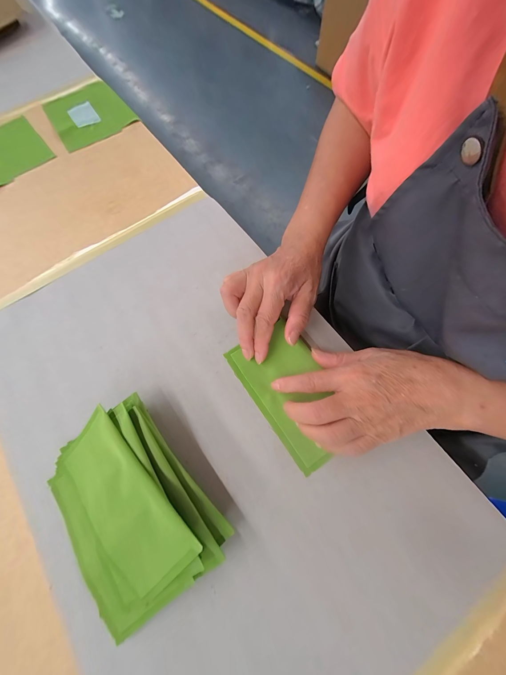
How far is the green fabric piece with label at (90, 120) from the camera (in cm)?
45.6
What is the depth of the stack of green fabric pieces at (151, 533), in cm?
23.0
